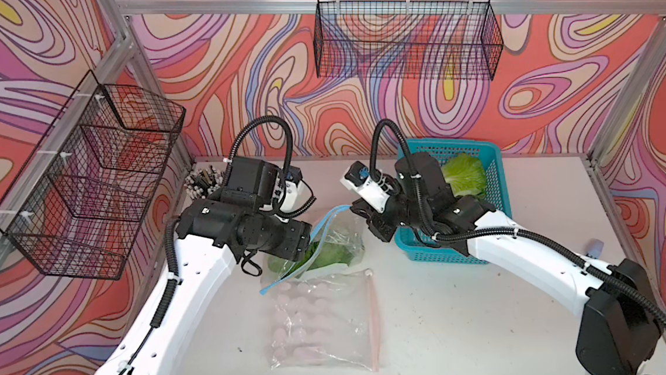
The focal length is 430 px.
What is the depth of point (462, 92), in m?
1.12
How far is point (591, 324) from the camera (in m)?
0.48
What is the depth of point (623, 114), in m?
1.14
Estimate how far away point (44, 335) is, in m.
0.73
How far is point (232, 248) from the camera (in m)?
0.51
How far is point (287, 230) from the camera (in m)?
0.69
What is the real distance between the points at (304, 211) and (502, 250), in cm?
29.7
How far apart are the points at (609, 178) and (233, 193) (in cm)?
107.4
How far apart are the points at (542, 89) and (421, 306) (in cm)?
63.8
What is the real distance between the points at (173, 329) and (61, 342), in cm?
50.7
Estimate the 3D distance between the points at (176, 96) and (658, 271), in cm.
126.8
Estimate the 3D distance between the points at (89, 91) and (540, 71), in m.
0.99
